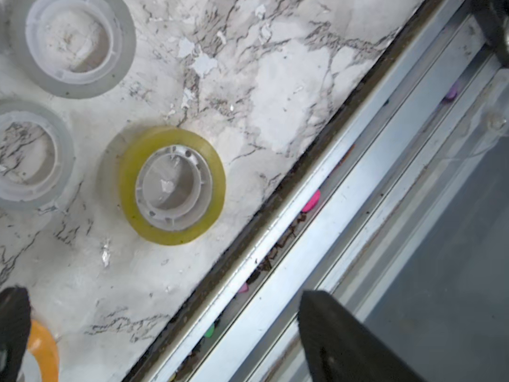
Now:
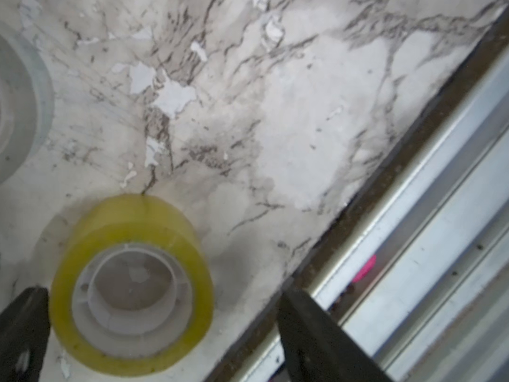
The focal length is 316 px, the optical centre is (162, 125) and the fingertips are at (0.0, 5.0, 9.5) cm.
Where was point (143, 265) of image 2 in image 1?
[172, 180]
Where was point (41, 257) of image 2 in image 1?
[103, 165]
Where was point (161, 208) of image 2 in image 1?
[192, 134]
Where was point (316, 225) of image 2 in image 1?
[284, 164]
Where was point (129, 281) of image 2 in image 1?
[160, 190]
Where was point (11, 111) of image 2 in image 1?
[118, 47]
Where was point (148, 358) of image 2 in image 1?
[179, 232]
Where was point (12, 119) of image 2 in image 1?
[119, 52]
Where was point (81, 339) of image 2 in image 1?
[138, 212]
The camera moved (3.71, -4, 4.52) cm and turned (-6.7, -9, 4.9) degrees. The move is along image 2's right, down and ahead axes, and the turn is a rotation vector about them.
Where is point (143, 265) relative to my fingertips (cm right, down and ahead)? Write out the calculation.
Match in image 1: (172, 180)
Lens distortion: small
Without the rotation = (172, 180) rotated by (6.7, 9, -4.9) degrees = (225, 140)
Disparity in y = 140 - 265 = -125 px
Pixels from centre = 140 - 125 = 15 px
Depth = (focal length * move down - pixels from centre * move ahead) / disparity = (316 * (-4) - 15 * 4.52) / (-125) = (-1264 - 67.8) / (-125) = -1331.8 / (-125) = 10.7 cm
Right of the camera ≈ -0.6 cm
Down from the camera ≈ 4.4 cm
From the fingertips = (right, down, depth) - fingertips = (-0.6, 4.4, 10.7) - (0.0, 5.0, 9.5) = (-0.6, -0.6, 1.2) cm
Would closing now pinch that exact spot? maybe
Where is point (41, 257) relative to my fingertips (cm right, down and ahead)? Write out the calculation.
Match in image 1: (103, 165)
Lens distortion: small
Without the rotation = (103, 165) rotated by (6.7, 9, -4.9) degrees = (156, 130)
Disparity in y = 130 - 257 = -127 px
Pixels from centre = 130 - 125 = 5 px
Depth = (focal length * move down - pixels from centre * move ahead) / disparity = (316 * (-4) - 5 * 4.52) / (-127) = (-1264 - 22.6) / (-127) = -1286.6 / (-127) = 10.1 cm
Right of the camera ≈ -3.9 cm
Down from the camera ≈ 4.0 cm
From the fingertips = (right, down, depth) - fingertips = (-3.9, 4.0, 10.1) - (0.0, 5.0, 9.5) = (-3.9, -1.0, 0.6) cm
Would closing now pinch that exact spot? maybe
